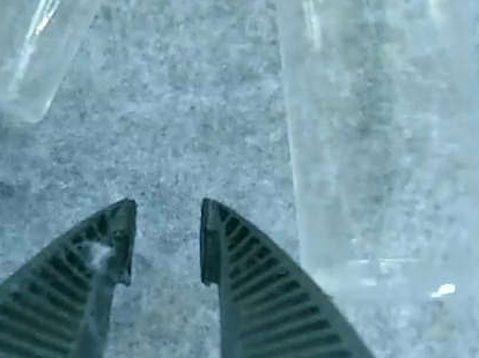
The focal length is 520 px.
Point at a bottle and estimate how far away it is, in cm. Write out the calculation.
Location: (397, 206)
Opposite edges: (283, 80), (472, 61)
Span in the image = sqrt((472 - 283)^2 + (80 - 61)^2) = 190 px
Actual span: about 5.3 cm
Distance = focal length * actual span / span in the image = 520 * 5.3 / 190 = 14.5 cm
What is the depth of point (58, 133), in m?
0.134
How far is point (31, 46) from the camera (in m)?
0.136
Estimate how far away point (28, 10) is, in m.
0.137
